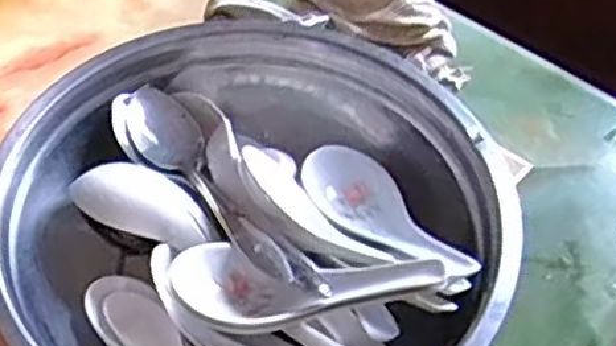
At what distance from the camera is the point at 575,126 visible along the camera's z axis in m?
0.56

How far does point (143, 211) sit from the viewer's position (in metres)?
0.43

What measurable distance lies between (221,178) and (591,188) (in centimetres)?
22.6

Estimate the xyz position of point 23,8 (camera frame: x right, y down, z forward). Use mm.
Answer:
(-211, -122, 608)

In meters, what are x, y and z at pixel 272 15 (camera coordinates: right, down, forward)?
(-0.025, -0.108, 0.580)

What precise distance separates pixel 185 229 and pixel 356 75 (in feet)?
0.47

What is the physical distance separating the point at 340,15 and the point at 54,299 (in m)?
0.28

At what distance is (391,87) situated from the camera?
19.36 inches

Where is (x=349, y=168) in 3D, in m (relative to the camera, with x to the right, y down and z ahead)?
(0.023, -0.003, 0.490)

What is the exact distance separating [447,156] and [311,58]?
0.327 feet

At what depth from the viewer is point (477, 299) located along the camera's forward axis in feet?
1.33

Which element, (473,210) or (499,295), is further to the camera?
(473,210)

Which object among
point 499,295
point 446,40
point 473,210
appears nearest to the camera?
point 499,295

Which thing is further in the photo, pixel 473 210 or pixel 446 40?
pixel 446 40

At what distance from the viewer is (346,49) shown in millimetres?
501

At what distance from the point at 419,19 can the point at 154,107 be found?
7.55 inches

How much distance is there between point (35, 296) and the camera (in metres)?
0.42

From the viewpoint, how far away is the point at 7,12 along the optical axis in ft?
1.98

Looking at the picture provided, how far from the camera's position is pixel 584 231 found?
1.661 ft

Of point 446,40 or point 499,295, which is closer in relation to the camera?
point 499,295

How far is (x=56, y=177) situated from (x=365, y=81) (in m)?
0.18

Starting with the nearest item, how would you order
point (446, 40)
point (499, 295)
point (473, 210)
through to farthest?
point (499, 295) → point (473, 210) → point (446, 40)

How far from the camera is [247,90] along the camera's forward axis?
0.52 metres
